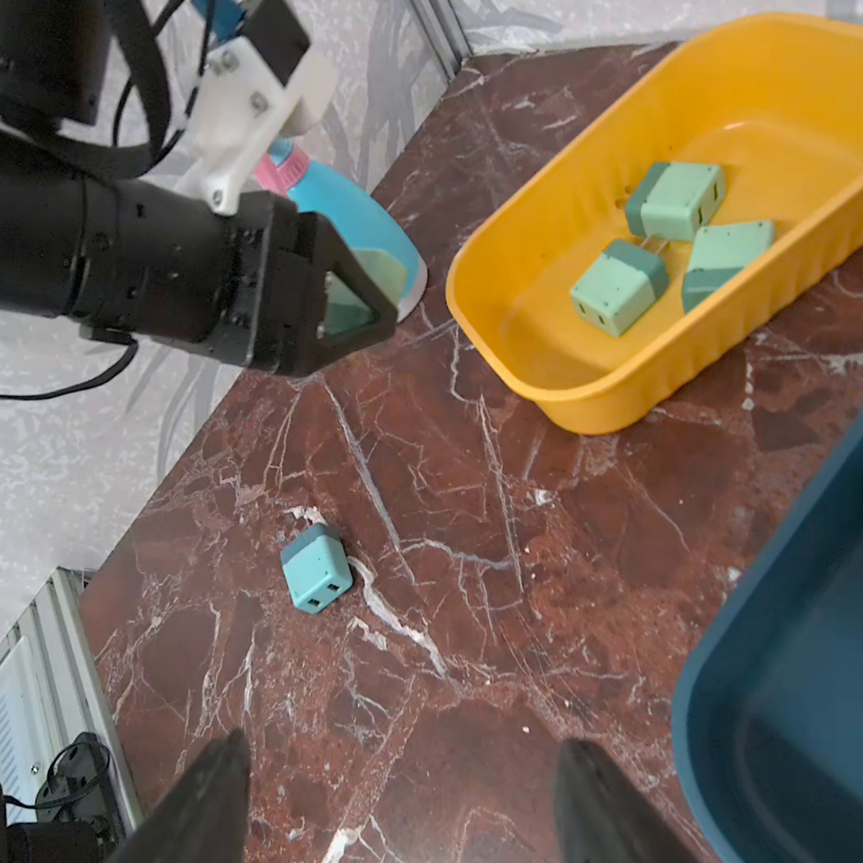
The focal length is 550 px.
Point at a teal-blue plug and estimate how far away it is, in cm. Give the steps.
Position in the image: (319, 577)
Endpoints: (286, 578), (346, 559)
Size in the image = √((346 - 286)² + (578 - 559)²) = 63 px
Actual size ≈ 4.6 cm
Depth = focal length · actual size / size in the image = 550 · 4.6 / 63 = 40.2 cm
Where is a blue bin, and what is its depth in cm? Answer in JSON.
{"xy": [838, 817], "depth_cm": 21.4}
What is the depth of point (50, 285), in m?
0.19
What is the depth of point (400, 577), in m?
0.38
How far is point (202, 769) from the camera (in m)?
0.08
